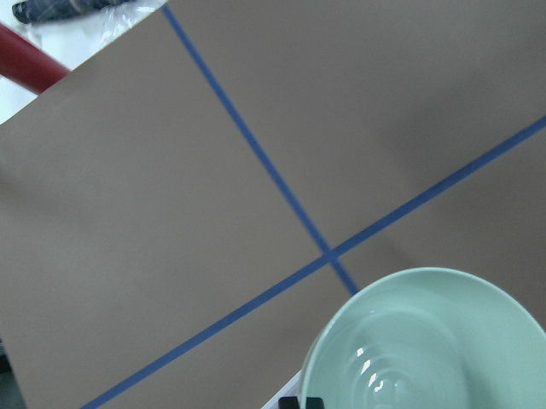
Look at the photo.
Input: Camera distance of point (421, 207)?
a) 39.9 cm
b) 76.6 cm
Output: a) 39.9 cm
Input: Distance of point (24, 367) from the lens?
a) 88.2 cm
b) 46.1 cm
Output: b) 46.1 cm
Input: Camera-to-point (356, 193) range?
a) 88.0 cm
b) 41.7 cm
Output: b) 41.7 cm
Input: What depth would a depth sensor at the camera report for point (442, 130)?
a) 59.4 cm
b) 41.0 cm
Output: b) 41.0 cm
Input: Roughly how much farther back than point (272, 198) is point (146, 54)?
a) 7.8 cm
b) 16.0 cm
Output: a) 7.8 cm
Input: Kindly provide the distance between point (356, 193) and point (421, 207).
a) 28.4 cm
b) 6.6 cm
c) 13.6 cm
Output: b) 6.6 cm
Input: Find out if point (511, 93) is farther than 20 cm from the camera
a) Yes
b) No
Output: a) Yes
